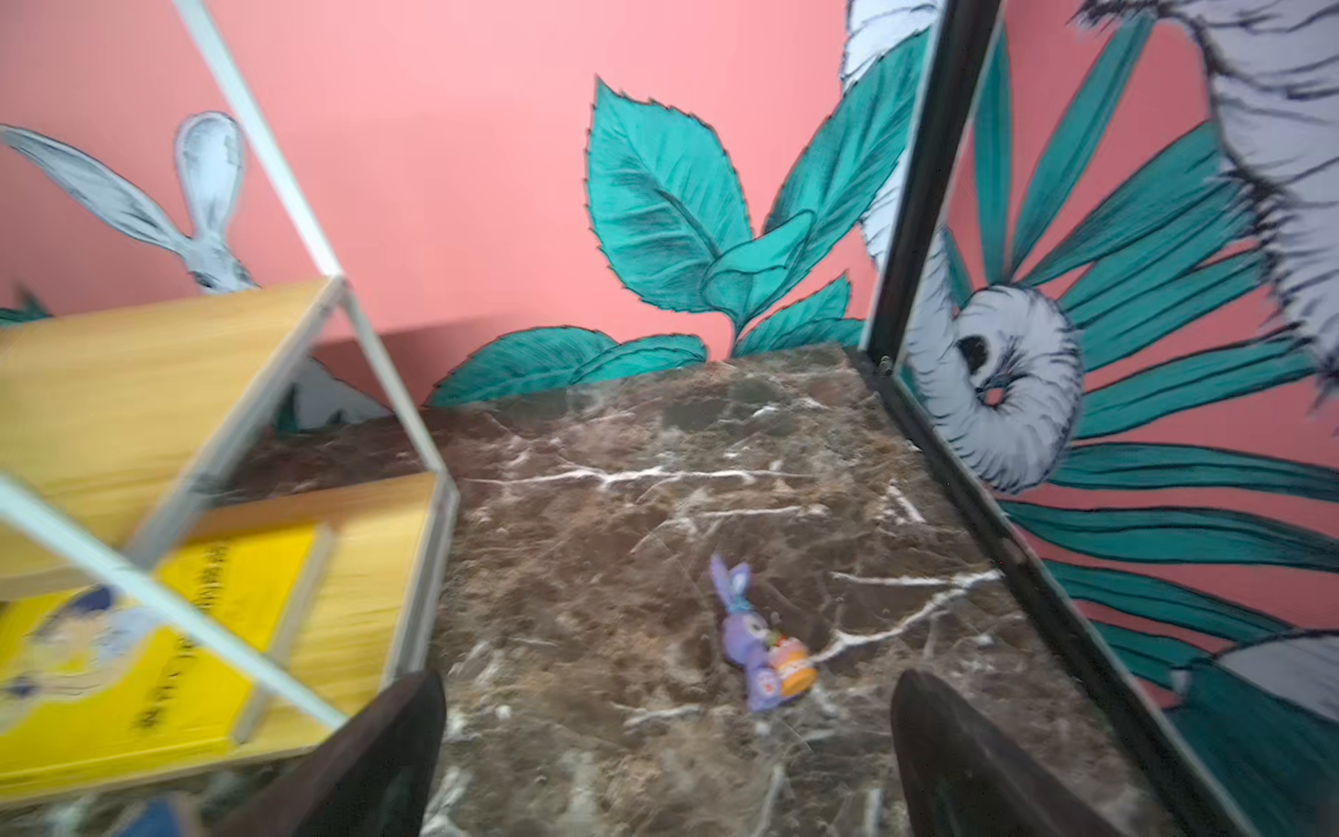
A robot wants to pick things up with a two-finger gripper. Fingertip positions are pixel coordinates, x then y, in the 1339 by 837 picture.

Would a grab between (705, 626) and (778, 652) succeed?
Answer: No

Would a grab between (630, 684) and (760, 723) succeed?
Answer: No

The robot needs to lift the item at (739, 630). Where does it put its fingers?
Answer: [[708, 656], [773, 622]]

